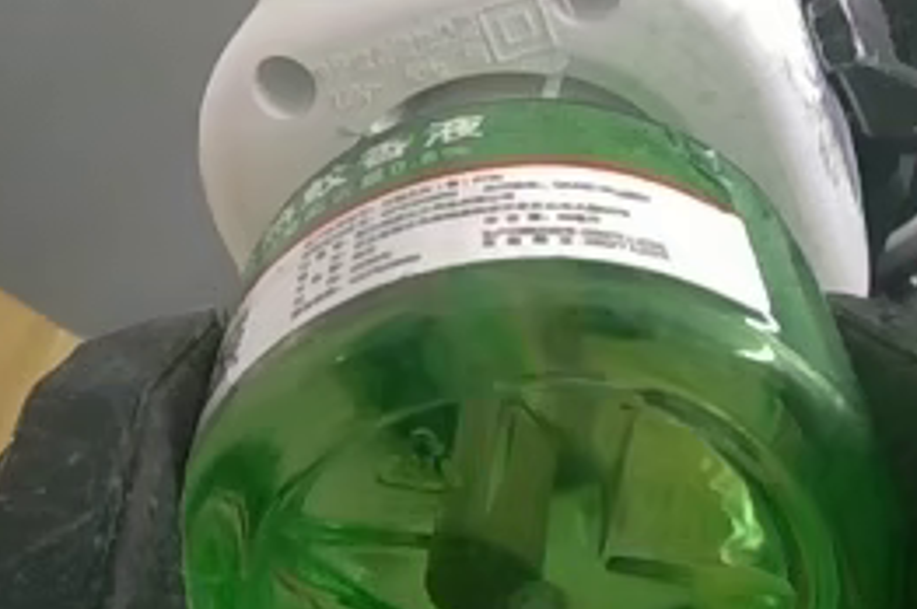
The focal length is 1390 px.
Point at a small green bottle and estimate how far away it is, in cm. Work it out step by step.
Location: (544, 537)
Edges: (190, 463), (880, 463)
Apparent size = 880 - 190 = 690 px
Actual size ≈ 3.9 cm
Distance = focal length · actual size / apparent size = 1390 · 3.9 / 690 = 7.9 cm
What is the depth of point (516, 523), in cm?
8.2
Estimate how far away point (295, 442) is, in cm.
8.0
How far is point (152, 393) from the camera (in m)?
0.083
